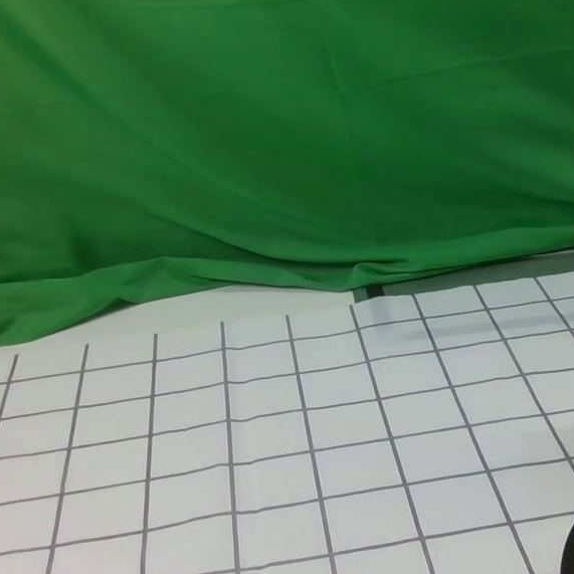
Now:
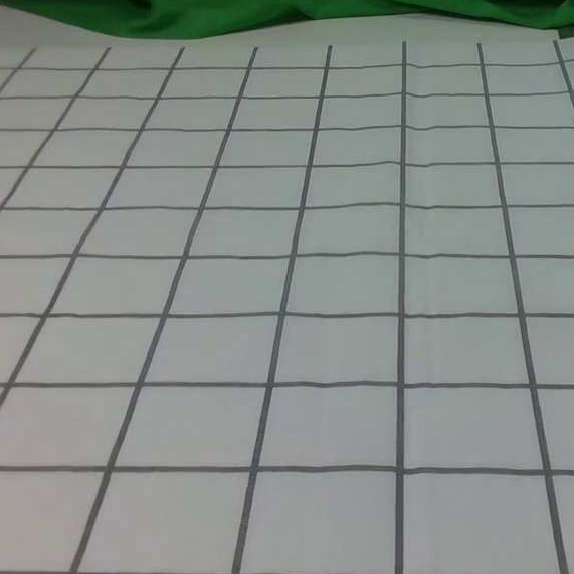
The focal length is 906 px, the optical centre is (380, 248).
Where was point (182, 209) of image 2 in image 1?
[35, 550]
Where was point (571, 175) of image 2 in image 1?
[374, 454]
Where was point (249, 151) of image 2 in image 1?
[91, 470]
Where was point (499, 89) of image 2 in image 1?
[308, 366]
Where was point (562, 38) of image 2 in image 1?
[357, 302]
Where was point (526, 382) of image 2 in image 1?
out of view
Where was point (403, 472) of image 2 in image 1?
out of view
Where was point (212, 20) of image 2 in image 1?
[43, 322]
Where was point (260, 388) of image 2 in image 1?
out of view
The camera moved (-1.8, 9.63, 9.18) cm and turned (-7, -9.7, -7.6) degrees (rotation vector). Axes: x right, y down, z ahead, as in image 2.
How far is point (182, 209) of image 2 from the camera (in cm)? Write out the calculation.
In image 1: (35, 550)
Lens distortion: small
Corrected for the turn = (35, 550) rotated by (7, 9.7, 7.6) degrees = (182, 385)
Disparity in y = 385 − 209 = 176 px
Pixels from centre = 385 − 248 = 137 px
Depth = (focal length × move down − pixels from centre × move ahead) / disparity = (906 × 9.63 − 137 × 9.18) / 176 = (8724.78 − 1257.66) / 176 = 7467.12 / 176 = 42.4 cm
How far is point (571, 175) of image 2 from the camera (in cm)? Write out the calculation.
In image 1: (374, 454)
Lens distortion: small
Corrected for the turn = (374, 454) rotated by (7, 9.7, 7.6) degrees = (507, 349)
Disparity in y = 349 − 175 = 174 px
Pixels from centre = 349 − 248 = 101 px
Depth = (focal length × move down − pixels from centre × move ahead) / disparity = (906 × 9.63 − 101 × 9.18) / 174 = (8724.78 − 927.18) / 174 = 7797.6 / 174 = 44.8 cm
